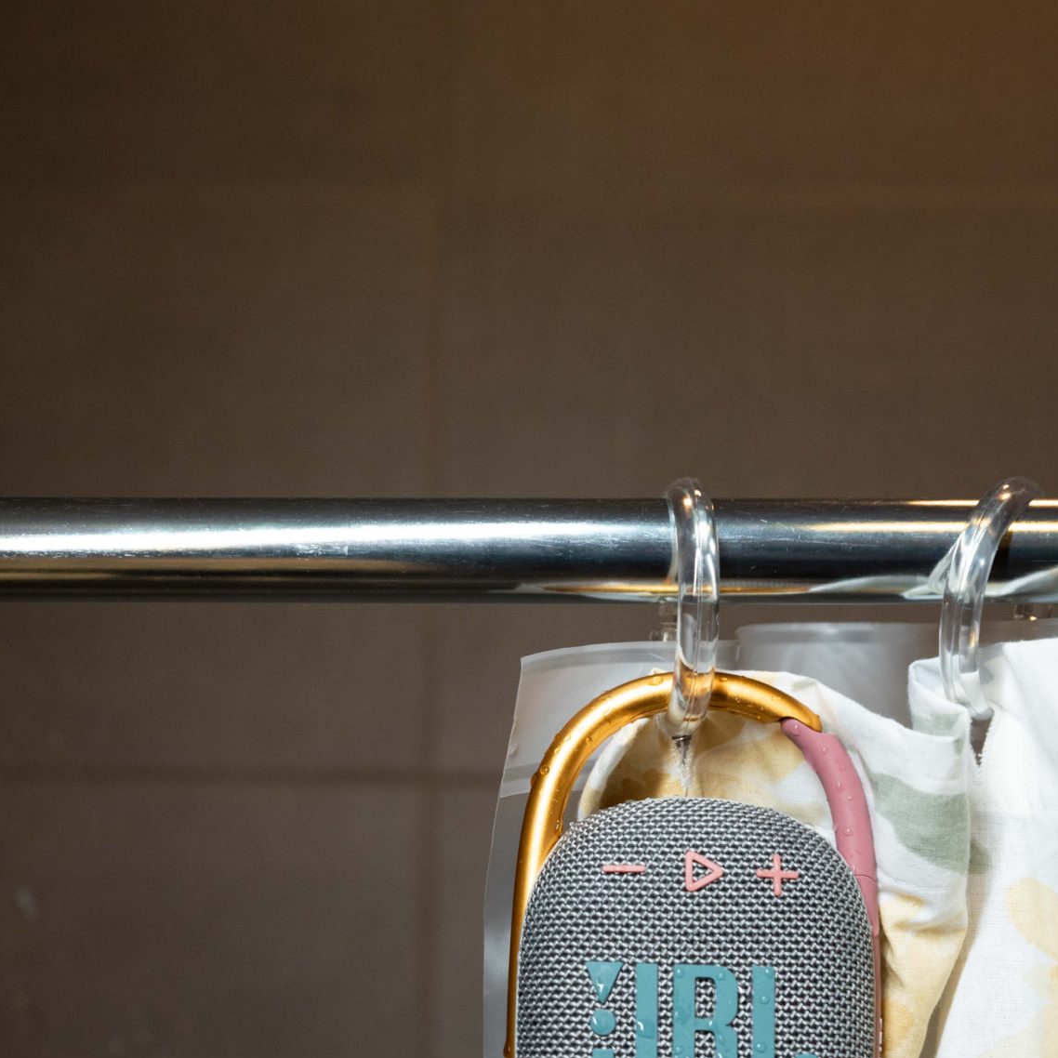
Let me know the depth of the jbl clip 4 speaker near (692, 994).
Answer: Approximately 46.1 centimeters.
Tell me the distance from the viewpoint to the clear plastic shower curtain ring near (694, 603).
Answer: I'd say 48.5 centimeters.
Give me the depth of pixel (560, 1021).
Answer: Depth: 46.3 centimeters.
Which sits in front relative to the camera, pixel (55, 800) or pixel (560, 981)?
Answer: The closer one is pixel (560, 981).
